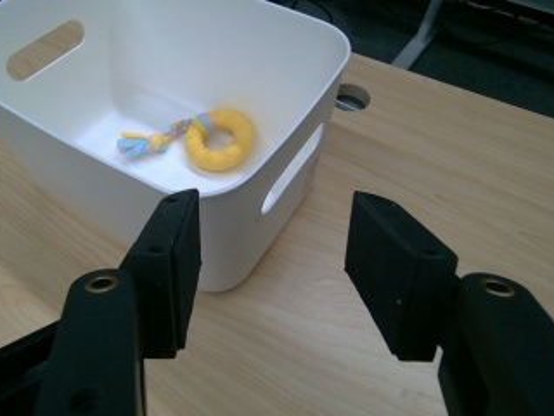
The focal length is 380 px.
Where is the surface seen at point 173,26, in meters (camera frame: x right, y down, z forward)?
(-0.098, -0.171, 0.347)

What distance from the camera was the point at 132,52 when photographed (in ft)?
1.251

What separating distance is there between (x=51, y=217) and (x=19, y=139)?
4.51 inches

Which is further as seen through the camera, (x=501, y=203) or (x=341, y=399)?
(x=501, y=203)

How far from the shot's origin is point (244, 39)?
31.8 cm

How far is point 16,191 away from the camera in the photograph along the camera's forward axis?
0.350 m

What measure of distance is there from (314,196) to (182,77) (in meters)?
0.184

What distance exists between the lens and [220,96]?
0.377 metres

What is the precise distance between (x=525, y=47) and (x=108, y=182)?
1.899m

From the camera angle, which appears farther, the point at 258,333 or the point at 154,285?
the point at 258,333

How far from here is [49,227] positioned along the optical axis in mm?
330

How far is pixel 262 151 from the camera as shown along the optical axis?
37.7 cm

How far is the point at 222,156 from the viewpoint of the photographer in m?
0.361

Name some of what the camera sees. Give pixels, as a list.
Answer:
- yellow ring [220,137]

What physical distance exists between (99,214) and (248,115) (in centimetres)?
17.1

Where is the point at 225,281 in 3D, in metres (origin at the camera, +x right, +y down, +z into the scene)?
(-0.039, 0.056, 0.284)

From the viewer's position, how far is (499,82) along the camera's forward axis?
4.883 feet

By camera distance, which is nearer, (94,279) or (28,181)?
(94,279)
